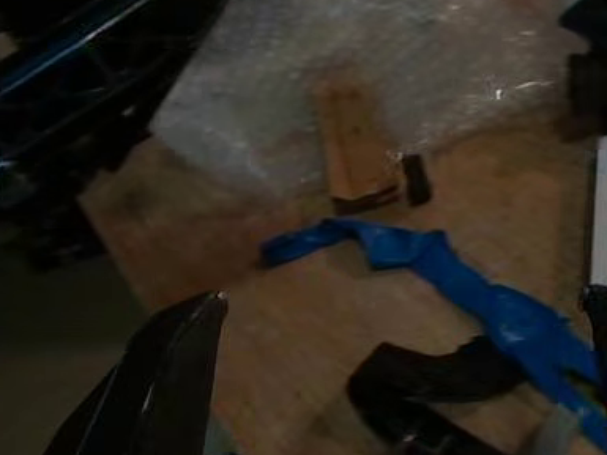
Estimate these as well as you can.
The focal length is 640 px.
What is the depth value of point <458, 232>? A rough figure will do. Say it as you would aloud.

thirty-one centimetres

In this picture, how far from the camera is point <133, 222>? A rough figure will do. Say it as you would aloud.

forty-one centimetres

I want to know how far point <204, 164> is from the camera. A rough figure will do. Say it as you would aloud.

thirty-seven centimetres

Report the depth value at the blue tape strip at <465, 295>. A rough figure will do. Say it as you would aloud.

twenty-eight centimetres

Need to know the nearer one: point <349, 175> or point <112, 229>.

point <349, 175>

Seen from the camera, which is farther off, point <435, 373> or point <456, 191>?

point <456, 191>

